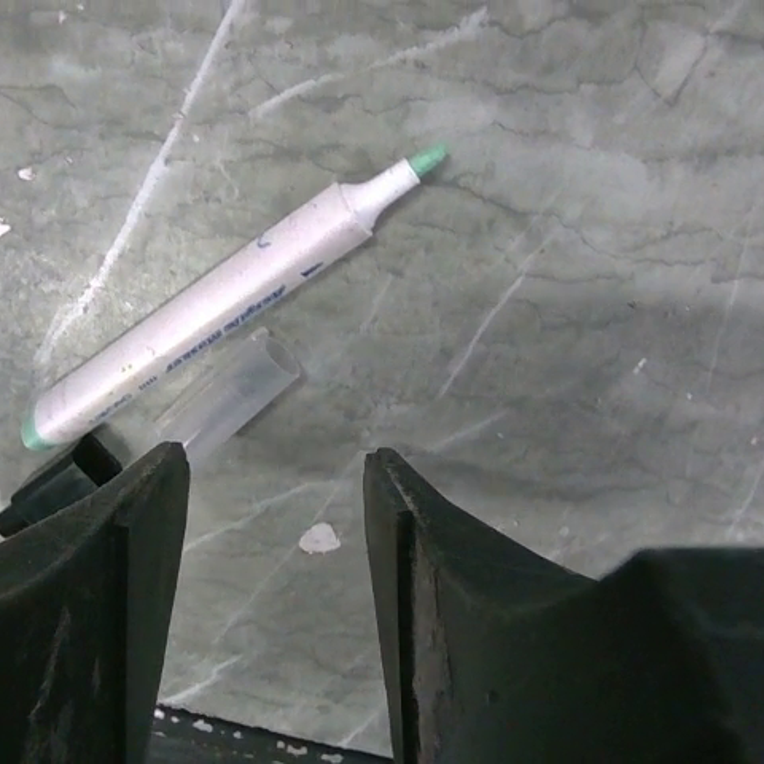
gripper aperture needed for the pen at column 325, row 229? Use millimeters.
About 13 mm
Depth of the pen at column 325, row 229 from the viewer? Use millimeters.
About 138 mm
